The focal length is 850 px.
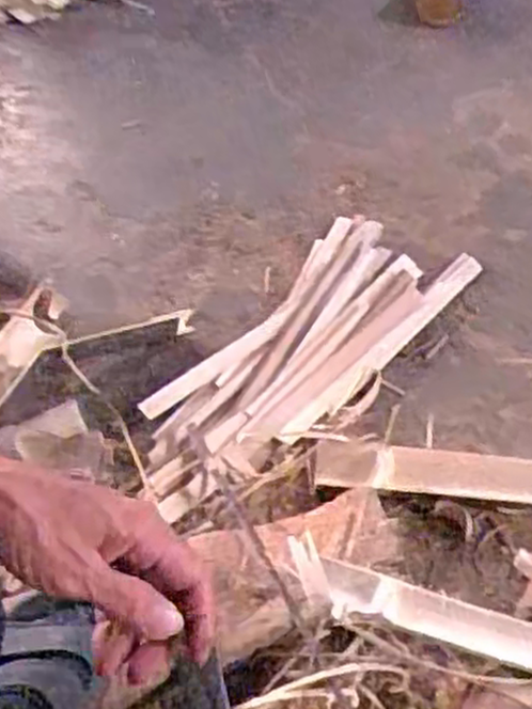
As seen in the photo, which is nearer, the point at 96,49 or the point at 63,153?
the point at 63,153

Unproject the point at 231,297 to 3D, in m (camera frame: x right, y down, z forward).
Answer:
(-0.046, -0.076, 1.134)

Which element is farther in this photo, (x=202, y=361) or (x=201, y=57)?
(x=201, y=57)

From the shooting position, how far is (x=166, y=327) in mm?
1023

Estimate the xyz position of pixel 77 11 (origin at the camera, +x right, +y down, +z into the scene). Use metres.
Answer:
(-0.358, -0.652, 1.633)

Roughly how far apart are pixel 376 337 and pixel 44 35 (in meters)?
1.030

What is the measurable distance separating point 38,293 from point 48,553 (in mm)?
707

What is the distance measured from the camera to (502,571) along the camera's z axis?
2.723ft

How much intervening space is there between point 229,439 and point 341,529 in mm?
159

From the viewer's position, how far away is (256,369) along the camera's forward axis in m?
0.978

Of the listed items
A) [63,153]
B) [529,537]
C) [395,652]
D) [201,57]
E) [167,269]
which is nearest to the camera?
[395,652]

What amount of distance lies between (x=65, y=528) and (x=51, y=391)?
58.1cm

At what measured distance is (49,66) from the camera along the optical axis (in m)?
1.633

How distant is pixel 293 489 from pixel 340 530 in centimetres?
8.1

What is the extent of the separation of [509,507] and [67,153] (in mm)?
903

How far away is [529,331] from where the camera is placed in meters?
1.095

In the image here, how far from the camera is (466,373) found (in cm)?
102.9

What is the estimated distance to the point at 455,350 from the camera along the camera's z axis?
105.4 centimetres

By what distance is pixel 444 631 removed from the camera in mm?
710

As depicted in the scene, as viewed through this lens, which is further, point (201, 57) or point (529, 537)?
point (201, 57)

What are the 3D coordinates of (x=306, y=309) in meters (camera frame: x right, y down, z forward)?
(0.050, -0.056, 1.050)

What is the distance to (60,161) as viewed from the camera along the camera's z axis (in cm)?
135.0

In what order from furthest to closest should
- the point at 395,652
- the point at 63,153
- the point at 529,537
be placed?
the point at 63,153
the point at 529,537
the point at 395,652
